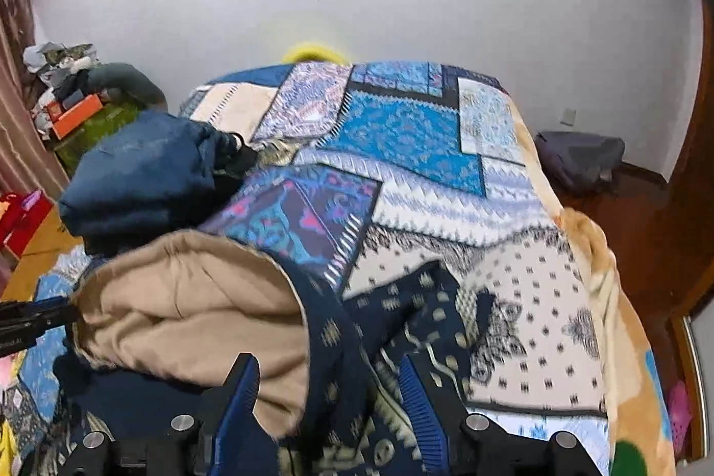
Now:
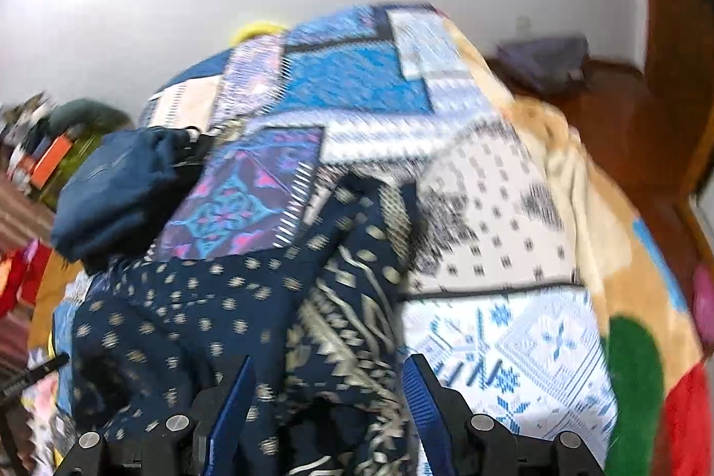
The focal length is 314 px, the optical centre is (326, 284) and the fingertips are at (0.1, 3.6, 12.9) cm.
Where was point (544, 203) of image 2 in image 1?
[588, 331]
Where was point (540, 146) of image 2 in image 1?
[587, 266]
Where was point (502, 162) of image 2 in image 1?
[556, 278]
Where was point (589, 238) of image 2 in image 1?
[613, 366]
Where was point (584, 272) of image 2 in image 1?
[607, 401]
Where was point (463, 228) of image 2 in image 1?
[514, 340]
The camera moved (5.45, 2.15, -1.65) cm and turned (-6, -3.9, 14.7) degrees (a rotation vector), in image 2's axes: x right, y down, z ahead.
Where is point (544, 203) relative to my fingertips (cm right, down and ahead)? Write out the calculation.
Match in image 1: (588, 331)
Lens distortion: too large to triangulate
Depth ≈ 17.6 cm
Right of the camera ≈ 15.4 cm
Down from the camera ≈ -5.7 cm
From the fingertips = (right, down, depth) - fingertips = (15.4, -5.7, 17.6) - (0.1, 3.6, 12.9) = (15.3, -9.3, 4.7) cm
Is that point where the fingertips would close? no
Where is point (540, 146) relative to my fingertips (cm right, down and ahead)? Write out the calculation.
Match in image 1: (587, 266)
Lens distortion: too large to triangulate
Depth ≈ 21.4 cm
Right of the camera ≈ 19.3 cm
Down from the camera ≈ -12.4 cm
From the fingertips = (right, down, depth) - fingertips = (19.3, -12.4, 21.4) - (0.1, 3.6, 12.9) = (19.2, -16.0, 8.5) cm
Is that point where the fingertips would close? no
